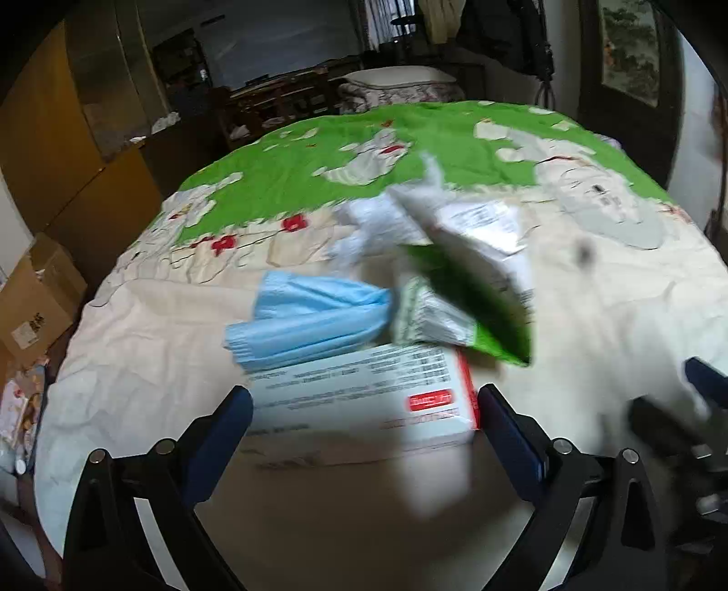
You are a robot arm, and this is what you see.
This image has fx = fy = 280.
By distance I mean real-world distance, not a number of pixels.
[INFO] the point at 437,160 ↔ the point at 355,374 distance: 25.3cm
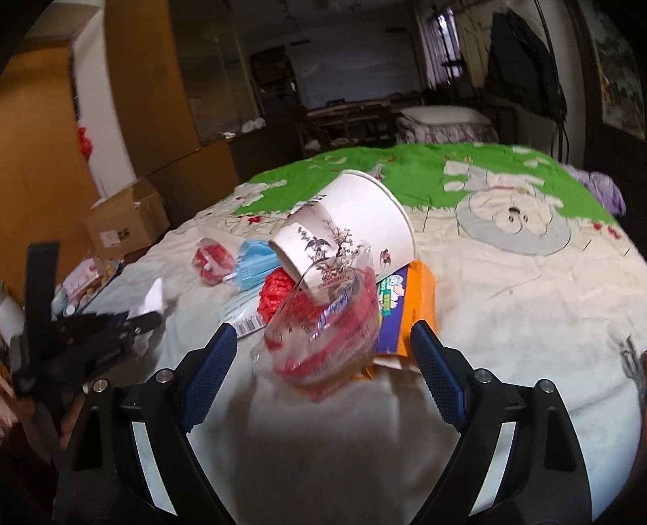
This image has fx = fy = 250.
[INFO] the point at 347,393 ↔ the point at 358,281 distance: 7.5cm
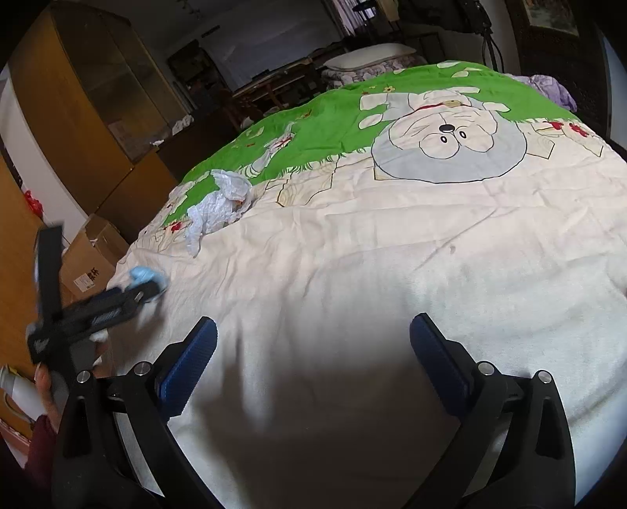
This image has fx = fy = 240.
[INFO] the point at 399,433 ↔ the point at 369,70 distance: 190.5cm
